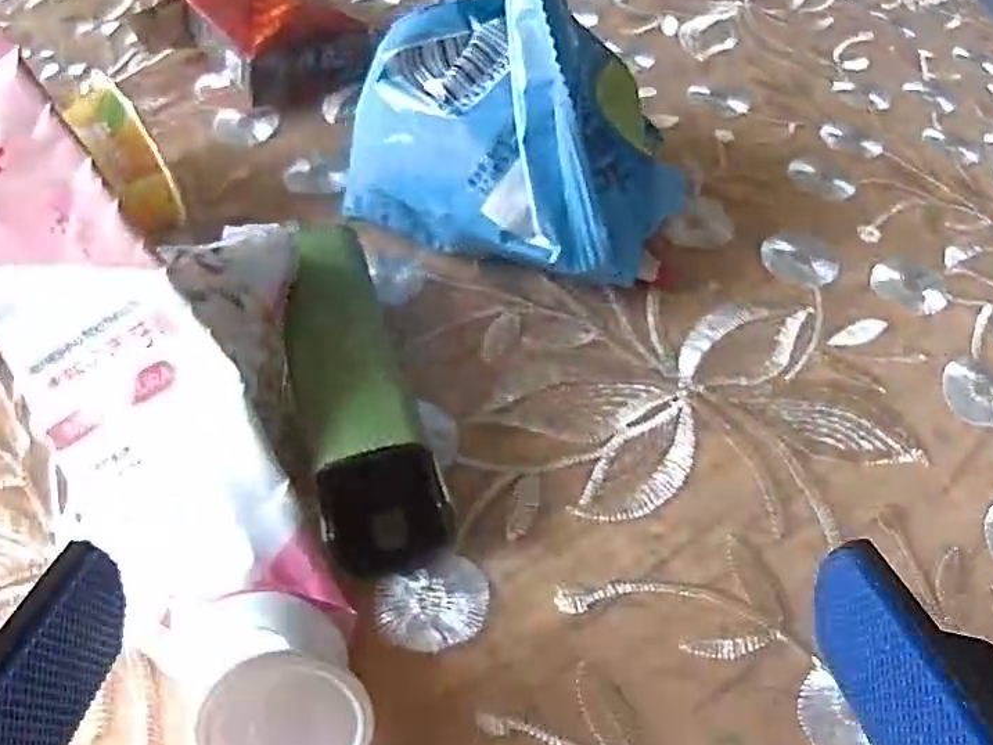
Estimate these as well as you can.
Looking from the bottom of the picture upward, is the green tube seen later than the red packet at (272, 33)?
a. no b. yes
a
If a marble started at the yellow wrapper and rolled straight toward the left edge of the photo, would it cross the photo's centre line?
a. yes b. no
b
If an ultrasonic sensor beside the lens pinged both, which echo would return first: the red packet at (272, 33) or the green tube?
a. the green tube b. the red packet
a
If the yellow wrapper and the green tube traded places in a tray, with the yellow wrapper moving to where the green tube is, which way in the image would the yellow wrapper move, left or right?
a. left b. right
b
